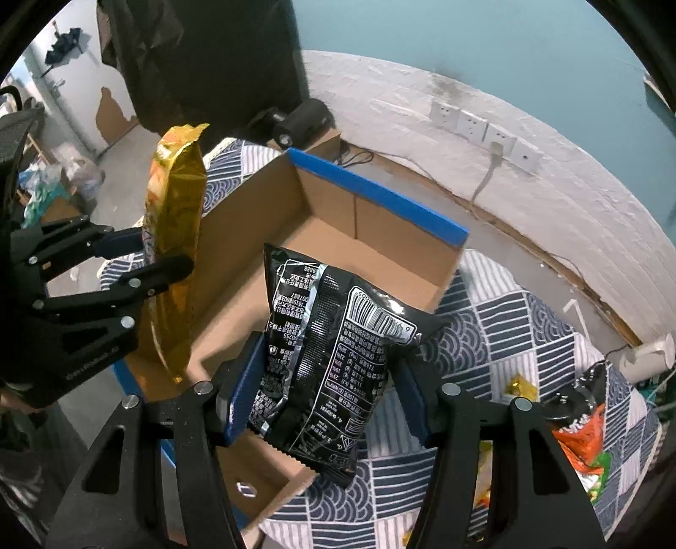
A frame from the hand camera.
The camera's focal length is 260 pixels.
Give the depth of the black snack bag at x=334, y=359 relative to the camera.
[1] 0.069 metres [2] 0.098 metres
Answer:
2
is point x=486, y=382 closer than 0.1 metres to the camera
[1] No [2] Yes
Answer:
1
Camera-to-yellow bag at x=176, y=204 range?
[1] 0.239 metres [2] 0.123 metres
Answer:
2
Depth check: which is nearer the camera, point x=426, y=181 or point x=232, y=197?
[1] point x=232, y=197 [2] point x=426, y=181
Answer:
1
